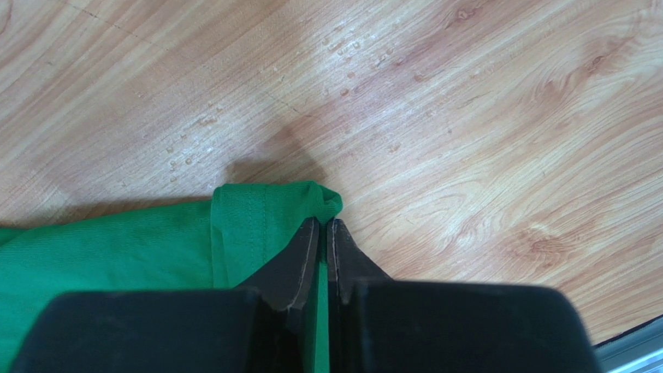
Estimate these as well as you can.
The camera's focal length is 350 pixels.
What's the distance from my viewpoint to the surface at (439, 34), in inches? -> 6.0 inches
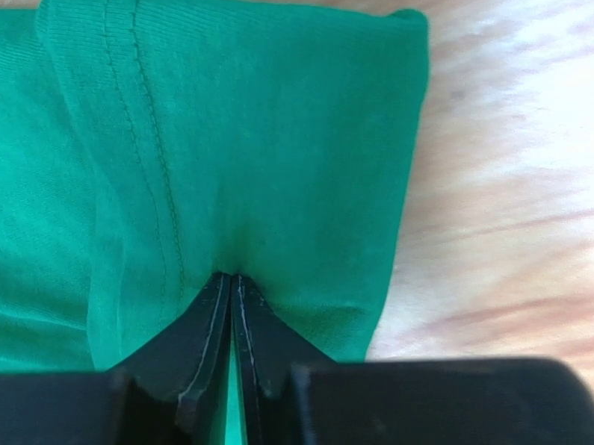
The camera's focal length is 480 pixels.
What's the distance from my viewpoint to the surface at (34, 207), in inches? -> 5.9 inches
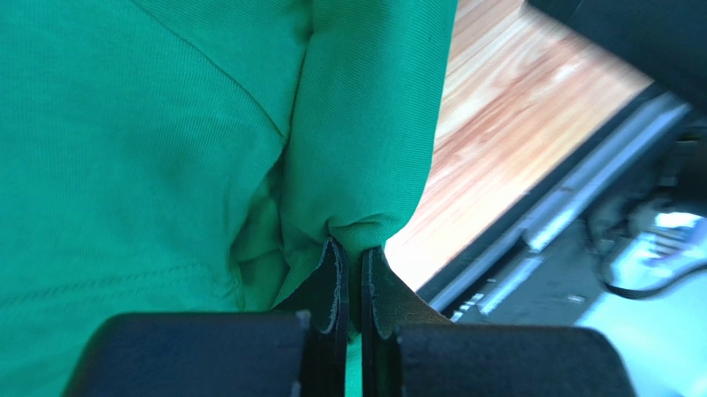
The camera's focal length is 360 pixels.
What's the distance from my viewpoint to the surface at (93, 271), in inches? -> 4.9 inches
